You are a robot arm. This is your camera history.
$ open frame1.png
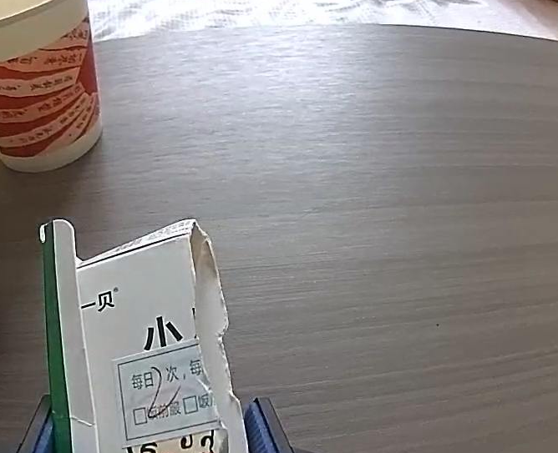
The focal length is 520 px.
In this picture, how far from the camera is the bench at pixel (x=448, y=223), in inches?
7.8
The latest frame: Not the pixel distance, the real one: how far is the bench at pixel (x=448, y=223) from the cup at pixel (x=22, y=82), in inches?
6.8
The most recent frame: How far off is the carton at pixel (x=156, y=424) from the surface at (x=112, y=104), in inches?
7.4
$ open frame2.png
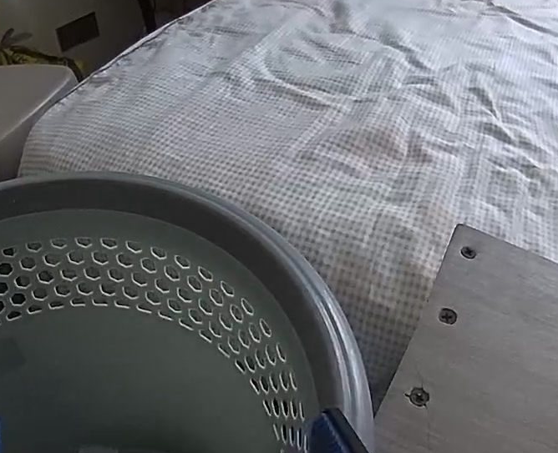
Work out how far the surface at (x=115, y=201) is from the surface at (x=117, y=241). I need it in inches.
1.0
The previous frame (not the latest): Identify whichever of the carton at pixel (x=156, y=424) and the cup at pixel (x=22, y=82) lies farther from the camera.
cup
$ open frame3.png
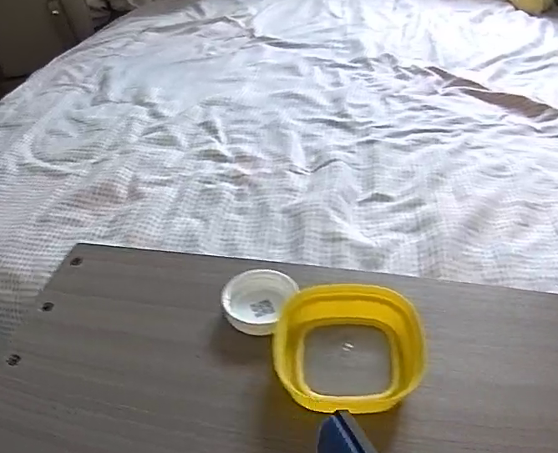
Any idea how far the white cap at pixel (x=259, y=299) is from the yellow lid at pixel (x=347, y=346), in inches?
2.3
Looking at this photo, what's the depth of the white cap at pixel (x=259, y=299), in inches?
11.1
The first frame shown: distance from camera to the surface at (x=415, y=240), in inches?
7.5
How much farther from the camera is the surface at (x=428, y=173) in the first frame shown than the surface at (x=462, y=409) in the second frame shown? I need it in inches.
1.4
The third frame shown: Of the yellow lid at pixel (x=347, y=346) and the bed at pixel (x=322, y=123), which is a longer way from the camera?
bed
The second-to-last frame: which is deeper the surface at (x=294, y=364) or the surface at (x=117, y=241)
surface at (x=117, y=241)
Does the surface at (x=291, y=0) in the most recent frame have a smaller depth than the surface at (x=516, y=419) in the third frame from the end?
no
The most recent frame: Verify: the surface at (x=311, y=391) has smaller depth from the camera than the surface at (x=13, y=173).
yes
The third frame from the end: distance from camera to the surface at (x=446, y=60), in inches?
11.3
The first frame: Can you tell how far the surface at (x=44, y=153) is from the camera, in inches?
7.9
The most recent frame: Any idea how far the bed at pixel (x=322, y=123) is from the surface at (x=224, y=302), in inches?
17.1
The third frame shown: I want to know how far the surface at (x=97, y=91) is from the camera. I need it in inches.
31.9
